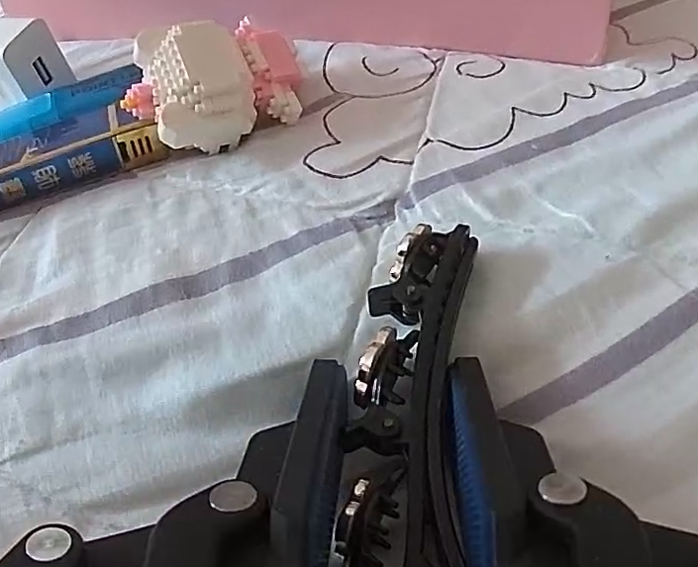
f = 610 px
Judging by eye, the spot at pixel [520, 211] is 5.9 inches from the camera.
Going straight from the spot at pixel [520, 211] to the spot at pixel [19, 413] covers 5.1 inches.
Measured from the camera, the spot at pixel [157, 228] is 6.3 inches away.
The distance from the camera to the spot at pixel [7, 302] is 5.7 inches.
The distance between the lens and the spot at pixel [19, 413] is 4.8 inches.
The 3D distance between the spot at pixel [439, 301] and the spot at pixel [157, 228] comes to 3.2 inches.
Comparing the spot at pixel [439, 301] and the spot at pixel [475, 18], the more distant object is the spot at pixel [475, 18].
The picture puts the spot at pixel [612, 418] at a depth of 4.3 inches.
